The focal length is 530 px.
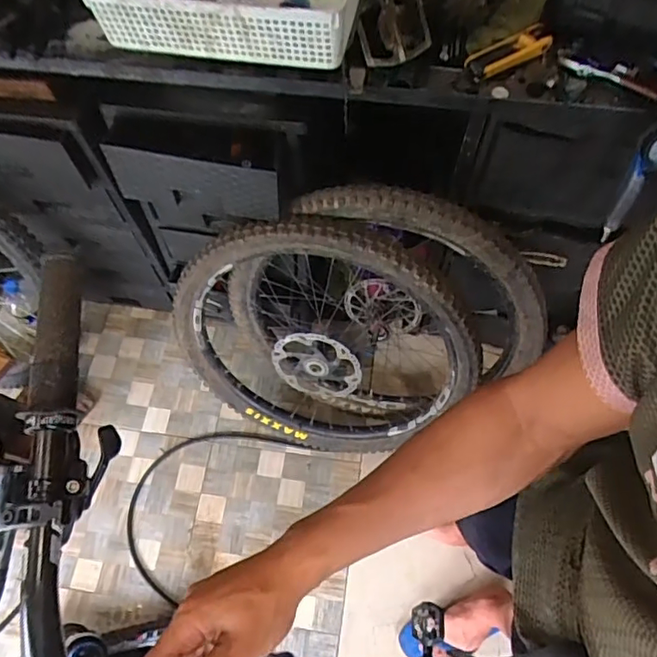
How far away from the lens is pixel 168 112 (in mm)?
907

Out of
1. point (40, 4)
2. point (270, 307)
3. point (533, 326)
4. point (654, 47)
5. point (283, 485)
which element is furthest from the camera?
point (283, 485)

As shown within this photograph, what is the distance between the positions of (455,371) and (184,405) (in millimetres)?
777

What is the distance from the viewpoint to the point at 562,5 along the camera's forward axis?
0.74m

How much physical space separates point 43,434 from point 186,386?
1.17m

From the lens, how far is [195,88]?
0.83 metres

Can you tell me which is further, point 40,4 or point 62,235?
point 62,235

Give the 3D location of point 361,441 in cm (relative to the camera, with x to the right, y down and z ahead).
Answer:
(8.2, 28.5, 135.0)

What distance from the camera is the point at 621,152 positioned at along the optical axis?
31.67 inches

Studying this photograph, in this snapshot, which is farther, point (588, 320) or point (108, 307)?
point (108, 307)

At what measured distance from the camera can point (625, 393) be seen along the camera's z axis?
32.0 cm

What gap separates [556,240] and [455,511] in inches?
27.34

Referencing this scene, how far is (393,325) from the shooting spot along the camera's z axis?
4.002ft

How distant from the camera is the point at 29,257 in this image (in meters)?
1.14

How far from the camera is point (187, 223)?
3.802ft

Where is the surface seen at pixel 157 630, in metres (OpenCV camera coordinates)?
(-0.380, 0.670, 1.182)

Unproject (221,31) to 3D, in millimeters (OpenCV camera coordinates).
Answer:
(-129, -357, 644)

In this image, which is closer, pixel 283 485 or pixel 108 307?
pixel 283 485

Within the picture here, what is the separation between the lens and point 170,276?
1.37m

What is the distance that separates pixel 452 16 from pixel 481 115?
0.14 m

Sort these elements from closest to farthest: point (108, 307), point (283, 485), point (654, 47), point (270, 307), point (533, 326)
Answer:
1. point (654, 47)
2. point (533, 326)
3. point (270, 307)
4. point (283, 485)
5. point (108, 307)

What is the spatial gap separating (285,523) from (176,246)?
0.73 meters

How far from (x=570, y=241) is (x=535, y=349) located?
8.91 inches
